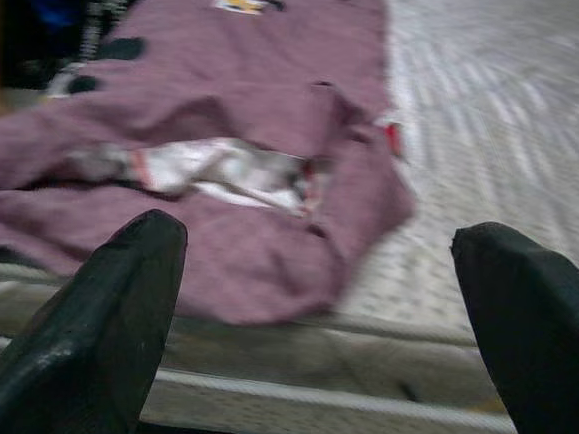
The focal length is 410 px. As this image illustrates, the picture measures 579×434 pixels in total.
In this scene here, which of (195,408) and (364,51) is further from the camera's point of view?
(364,51)

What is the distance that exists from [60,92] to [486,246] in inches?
20.23

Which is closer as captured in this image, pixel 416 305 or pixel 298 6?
pixel 416 305

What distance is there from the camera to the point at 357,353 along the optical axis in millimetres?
318

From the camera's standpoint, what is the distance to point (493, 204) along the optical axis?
1.480ft

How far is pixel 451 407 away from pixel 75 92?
0.483 meters

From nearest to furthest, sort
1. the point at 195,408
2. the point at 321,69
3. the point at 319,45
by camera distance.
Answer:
the point at 195,408 < the point at 321,69 < the point at 319,45

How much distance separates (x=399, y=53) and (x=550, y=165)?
1.094 ft

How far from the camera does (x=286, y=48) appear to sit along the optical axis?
61.3 cm

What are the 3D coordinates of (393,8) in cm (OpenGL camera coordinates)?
(23.4, 46.8, -91.1)

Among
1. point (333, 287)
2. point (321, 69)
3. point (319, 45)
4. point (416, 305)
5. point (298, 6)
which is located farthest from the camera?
point (298, 6)

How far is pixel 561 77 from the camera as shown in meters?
0.751

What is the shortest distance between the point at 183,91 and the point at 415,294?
0.267m

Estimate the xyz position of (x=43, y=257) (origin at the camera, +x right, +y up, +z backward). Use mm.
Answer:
(-186, -31, -308)

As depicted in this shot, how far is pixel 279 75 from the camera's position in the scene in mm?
544

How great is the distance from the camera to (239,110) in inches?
14.47

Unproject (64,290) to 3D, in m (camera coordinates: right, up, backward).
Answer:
(-0.035, -0.011, -0.064)

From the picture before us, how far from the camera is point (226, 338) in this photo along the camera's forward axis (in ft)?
1.026

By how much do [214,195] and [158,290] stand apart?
0.919ft

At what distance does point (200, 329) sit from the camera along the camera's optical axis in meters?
0.309

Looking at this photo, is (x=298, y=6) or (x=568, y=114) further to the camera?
(x=298, y=6)

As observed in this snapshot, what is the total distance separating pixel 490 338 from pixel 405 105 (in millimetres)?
552

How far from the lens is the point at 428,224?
413 mm
